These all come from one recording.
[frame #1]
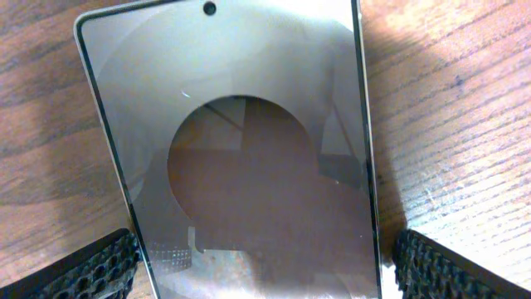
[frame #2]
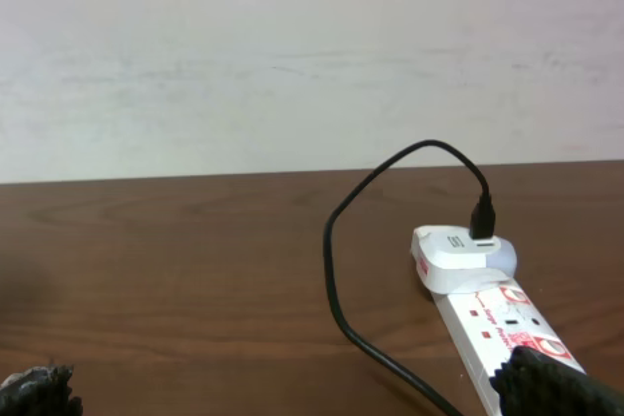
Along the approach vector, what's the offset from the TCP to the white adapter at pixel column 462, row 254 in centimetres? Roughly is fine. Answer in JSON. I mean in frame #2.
{"result_cm": 21}
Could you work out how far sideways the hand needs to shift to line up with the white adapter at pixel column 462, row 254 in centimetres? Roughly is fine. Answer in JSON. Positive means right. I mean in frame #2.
{"right_cm": 14}
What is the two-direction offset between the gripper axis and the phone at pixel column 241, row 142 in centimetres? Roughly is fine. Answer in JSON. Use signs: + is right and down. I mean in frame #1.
{"right_cm": -1, "down_cm": -4}
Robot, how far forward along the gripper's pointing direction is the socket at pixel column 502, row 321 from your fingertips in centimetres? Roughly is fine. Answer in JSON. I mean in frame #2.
{"result_cm": 17}
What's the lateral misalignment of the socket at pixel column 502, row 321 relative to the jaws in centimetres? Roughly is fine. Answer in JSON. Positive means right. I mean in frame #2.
{"right_cm": 16}
